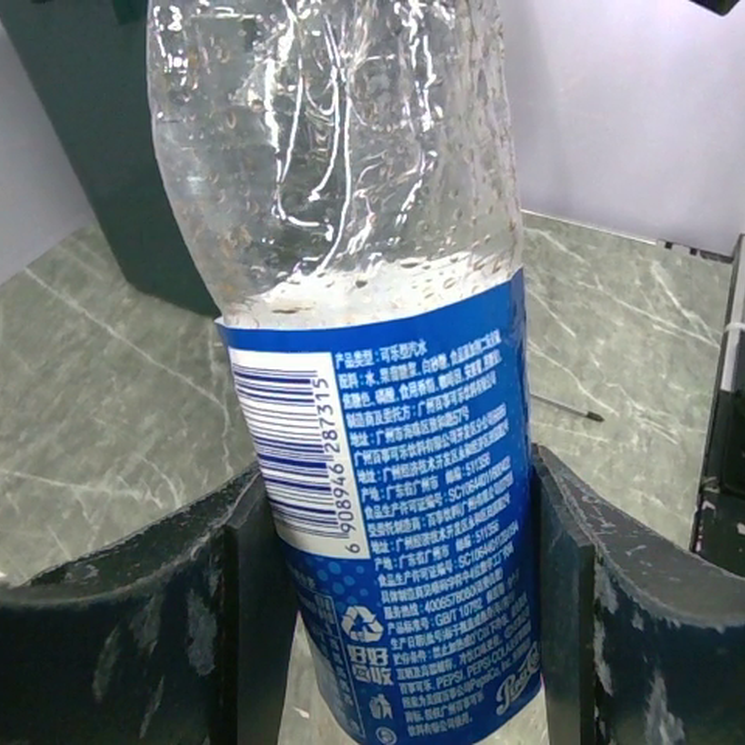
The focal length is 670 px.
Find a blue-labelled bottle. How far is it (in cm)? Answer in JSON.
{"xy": [328, 100], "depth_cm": 8.8}
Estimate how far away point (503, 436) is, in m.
0.108
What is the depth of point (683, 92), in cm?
70.4
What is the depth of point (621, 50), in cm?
69.9
